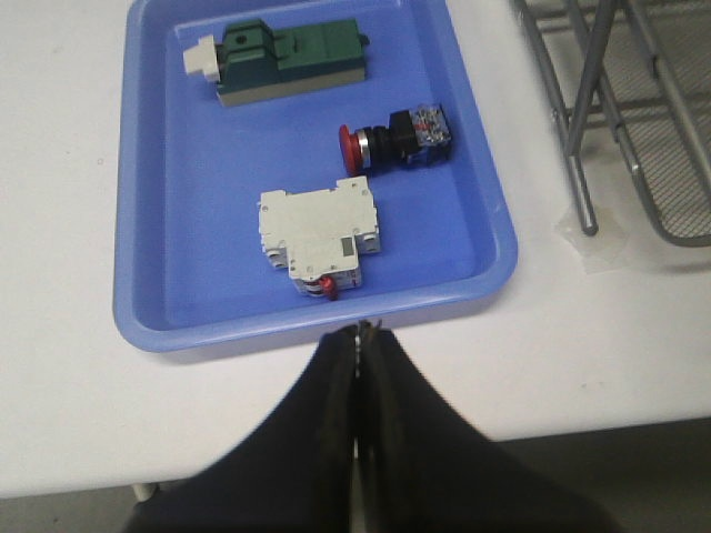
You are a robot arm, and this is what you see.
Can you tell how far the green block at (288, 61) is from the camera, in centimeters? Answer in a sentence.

Relative to the camera, the green block at (288, 61) sits at a depth of 41.8 centimeters.

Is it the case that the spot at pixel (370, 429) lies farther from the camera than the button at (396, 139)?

No.

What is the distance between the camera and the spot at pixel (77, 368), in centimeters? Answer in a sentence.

The spot at pixel (77, 368) is at a depth of 36.7 centimeters.

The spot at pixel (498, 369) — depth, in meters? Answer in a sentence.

The estimated depth of the spot at pixel (498, 369) from the camera is 0.341 meters.

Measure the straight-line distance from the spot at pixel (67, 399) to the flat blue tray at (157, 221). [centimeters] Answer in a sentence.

The distance from the spot at pixel (67, 399) to the flat blue tray at (157, 221) is 13.1 centimeters.

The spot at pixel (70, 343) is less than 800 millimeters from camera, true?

Yes.

